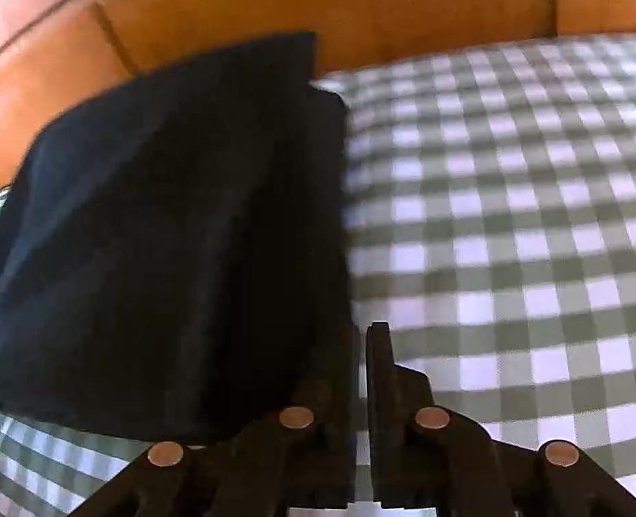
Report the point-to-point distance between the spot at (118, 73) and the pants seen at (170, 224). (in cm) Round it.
29 centimeters
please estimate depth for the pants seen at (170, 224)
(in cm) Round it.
19 centimeters
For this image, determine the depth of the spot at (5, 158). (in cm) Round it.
48 centimeters
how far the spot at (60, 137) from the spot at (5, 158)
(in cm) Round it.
33 centimeters
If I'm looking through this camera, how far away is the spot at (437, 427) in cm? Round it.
8 centimeters
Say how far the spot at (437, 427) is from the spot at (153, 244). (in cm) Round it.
15 centimeters
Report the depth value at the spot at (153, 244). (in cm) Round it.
18 centimeters
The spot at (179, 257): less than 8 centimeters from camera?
no
